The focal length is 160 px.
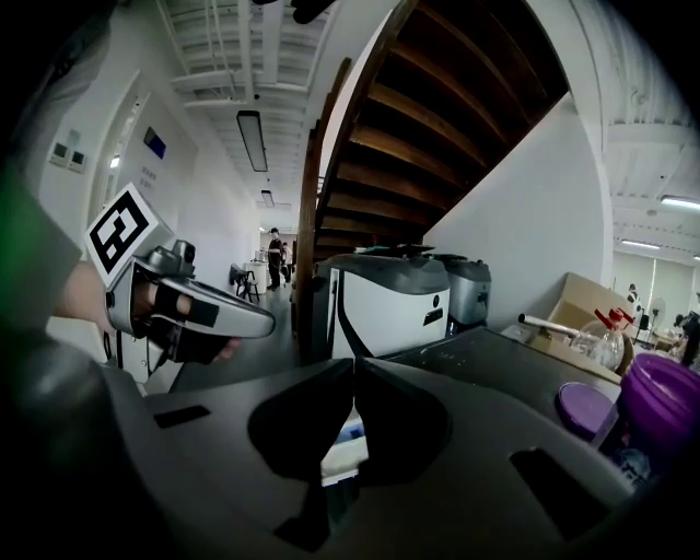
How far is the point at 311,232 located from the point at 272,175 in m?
2.300

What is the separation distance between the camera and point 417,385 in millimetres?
62

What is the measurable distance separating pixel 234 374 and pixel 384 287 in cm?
158.6

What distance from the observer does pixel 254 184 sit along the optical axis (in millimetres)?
3042

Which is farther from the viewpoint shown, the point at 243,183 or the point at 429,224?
the point at 243,183

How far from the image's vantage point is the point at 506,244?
3.414ft

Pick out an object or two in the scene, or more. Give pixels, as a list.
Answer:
- drawer (343, 432)
- wooden staircase (459, 119)
- tub (661, 406)

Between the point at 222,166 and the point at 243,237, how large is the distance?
1.706 metres

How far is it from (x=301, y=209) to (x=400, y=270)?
4.142 feet

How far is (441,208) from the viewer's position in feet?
4.754

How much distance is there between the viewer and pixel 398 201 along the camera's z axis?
146.1cm

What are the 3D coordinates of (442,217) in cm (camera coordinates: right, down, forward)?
(90.9, -63.4, 154.1)

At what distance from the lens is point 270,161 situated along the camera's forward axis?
7.300ft

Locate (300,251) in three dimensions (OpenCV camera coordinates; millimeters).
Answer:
(-516, -260, 1520)

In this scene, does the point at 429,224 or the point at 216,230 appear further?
the point at 216,230

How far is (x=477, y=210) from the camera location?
122.9 cm

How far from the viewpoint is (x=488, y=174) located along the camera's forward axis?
106.9cm

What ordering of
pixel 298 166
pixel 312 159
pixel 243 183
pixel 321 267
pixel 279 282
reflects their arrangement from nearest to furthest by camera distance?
pixel 321 267
pixel 312 159
pixel 298 166
pixel 243 183
pixel 279 282
